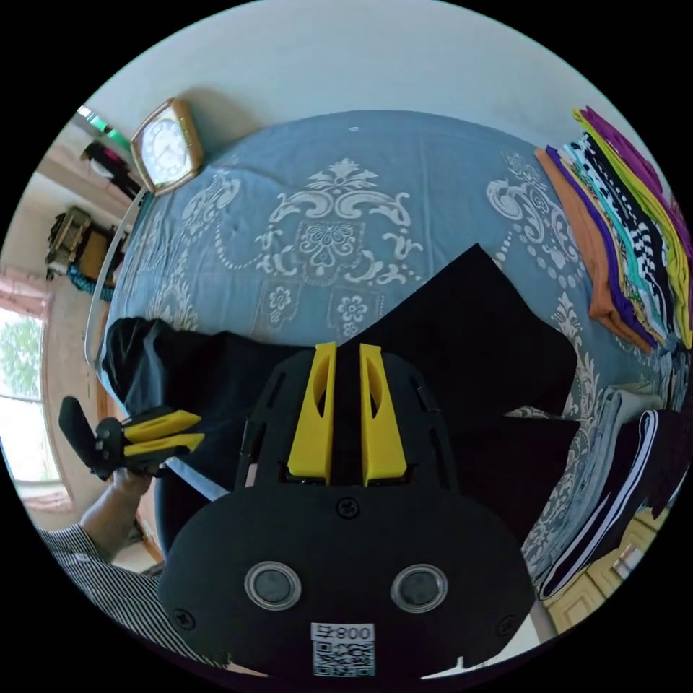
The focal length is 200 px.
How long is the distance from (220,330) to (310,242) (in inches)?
9.17

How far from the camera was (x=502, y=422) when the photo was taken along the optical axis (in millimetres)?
228

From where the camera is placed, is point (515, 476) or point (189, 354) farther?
point (189, 354)

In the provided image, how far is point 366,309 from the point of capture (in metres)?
0.286

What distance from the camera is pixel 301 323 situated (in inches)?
11.98

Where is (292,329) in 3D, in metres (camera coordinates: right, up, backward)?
(-0.091, 0.037, -0.307)

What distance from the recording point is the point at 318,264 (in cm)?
30.8

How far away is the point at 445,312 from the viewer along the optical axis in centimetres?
25.5

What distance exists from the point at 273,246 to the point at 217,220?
243 mm

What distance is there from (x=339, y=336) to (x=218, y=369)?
0.227 m

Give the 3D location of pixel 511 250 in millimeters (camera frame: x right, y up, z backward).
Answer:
(263, 168, -245)

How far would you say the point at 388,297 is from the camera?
28.2cm

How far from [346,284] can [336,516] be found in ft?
0.956

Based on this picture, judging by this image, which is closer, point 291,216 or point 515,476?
point 515,476

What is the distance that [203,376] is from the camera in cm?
32.1

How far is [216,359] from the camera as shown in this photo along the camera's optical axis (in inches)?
12.56

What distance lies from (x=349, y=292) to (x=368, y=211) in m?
0.157

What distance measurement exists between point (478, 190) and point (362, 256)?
272 millimetres

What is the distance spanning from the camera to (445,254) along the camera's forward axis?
269mm

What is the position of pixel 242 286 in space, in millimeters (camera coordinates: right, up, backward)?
(-202, 124, -338)

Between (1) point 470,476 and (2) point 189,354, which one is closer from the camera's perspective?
(1) point 470,476
